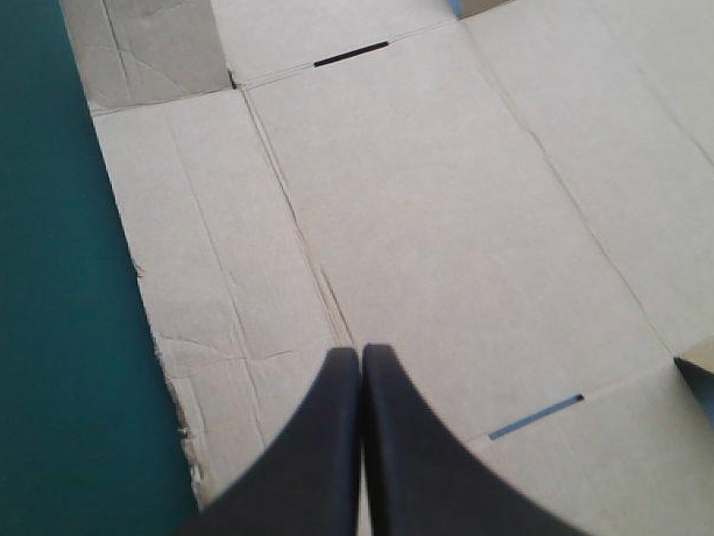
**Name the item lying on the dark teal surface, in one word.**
Cardboard

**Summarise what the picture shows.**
A flattened, unfolded piece of cardboard lies on a dark teal surface, with the dark fingers of a gripper at the bottom of the view.

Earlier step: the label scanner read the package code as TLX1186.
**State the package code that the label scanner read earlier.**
The label scanner read the package code as TLX1186.

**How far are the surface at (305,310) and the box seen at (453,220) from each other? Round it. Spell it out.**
Eleven centimetres.

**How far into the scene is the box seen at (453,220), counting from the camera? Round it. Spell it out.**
Thirty-eight centimetres.

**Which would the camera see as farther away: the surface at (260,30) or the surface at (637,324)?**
The surface at (260,30).

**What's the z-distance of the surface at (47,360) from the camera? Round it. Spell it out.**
Thirty-four centimetres.

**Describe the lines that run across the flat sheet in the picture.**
Straight fold creases run across it, dividing it into panels.

